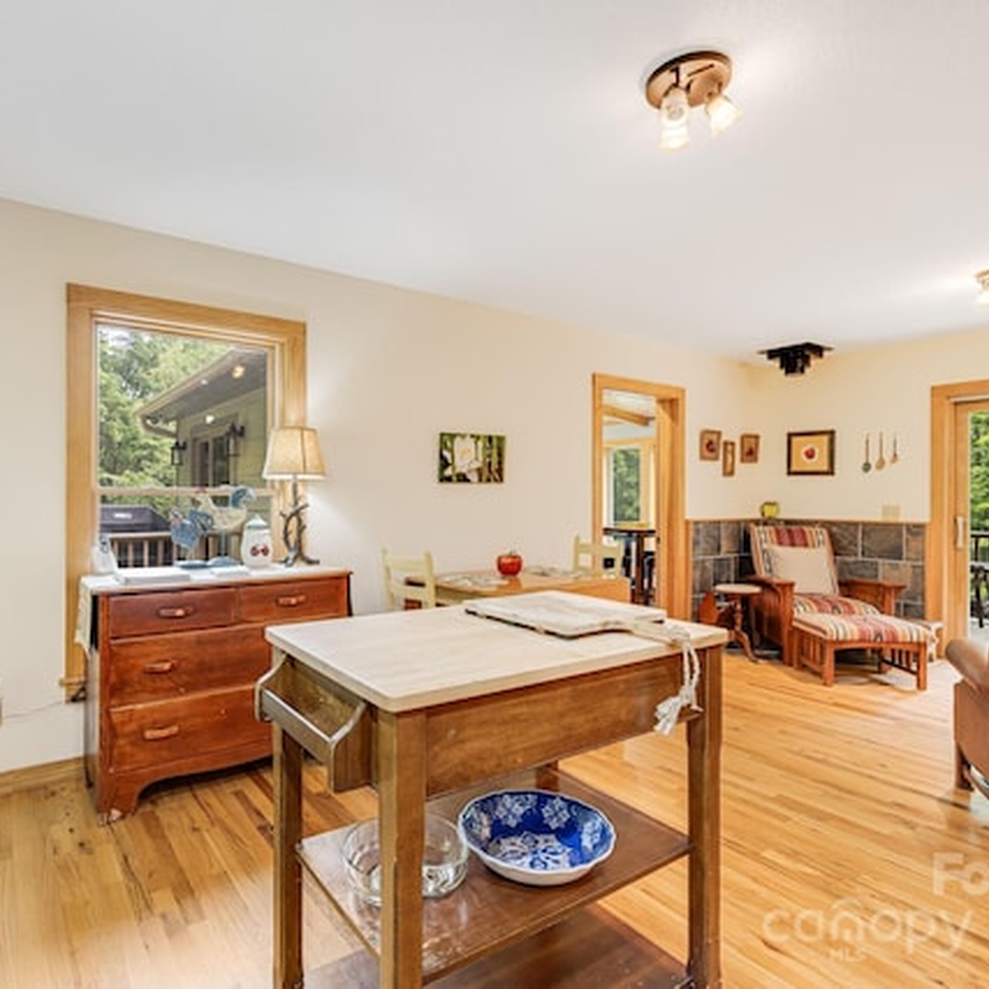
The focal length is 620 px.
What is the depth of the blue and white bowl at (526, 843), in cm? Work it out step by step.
Edges: (459, 834), (615, 834)
True size ≈ 35.0 cm
Apparent size = 615 - 459 = 156 px
Depth = focal length · true size / apparent size = 620 · 35.0 / 156 = 139.1 cm
